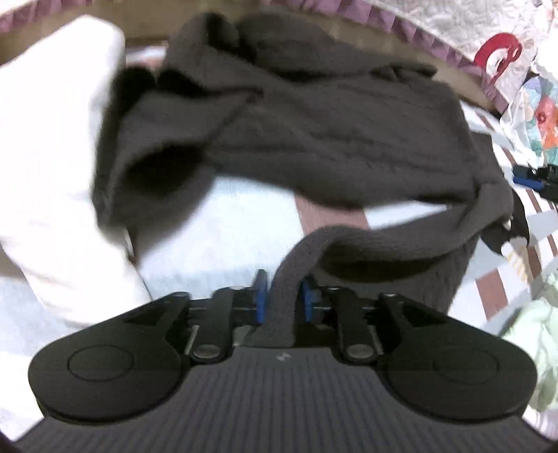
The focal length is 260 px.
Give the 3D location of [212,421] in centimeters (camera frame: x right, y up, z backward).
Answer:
(-1.4, -4.2, -4.0)

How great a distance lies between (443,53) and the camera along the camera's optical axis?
425mm

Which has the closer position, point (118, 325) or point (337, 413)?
point (337, 413)

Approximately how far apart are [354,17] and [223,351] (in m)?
0.521

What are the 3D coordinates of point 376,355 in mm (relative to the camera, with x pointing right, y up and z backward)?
(26, -37, -60)

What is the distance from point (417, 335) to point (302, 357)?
3.5 centimetres

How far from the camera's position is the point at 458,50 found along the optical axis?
41.4 cm

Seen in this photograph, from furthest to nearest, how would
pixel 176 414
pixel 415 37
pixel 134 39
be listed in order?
pixel 415 37, pixel 134 39, pixel 176 414

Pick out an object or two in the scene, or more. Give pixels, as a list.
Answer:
- strip (284, 303)

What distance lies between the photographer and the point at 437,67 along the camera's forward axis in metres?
0.466

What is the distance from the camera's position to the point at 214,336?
7.0 centimetres

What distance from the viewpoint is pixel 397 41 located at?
1.336 ft

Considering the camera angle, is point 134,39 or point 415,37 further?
point 415,37

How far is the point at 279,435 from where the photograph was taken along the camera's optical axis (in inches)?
1.47

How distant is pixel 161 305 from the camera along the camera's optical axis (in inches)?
3.31

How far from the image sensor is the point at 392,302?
0.084 meters

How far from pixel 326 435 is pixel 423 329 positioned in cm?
4.7

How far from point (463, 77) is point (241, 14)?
564 mm
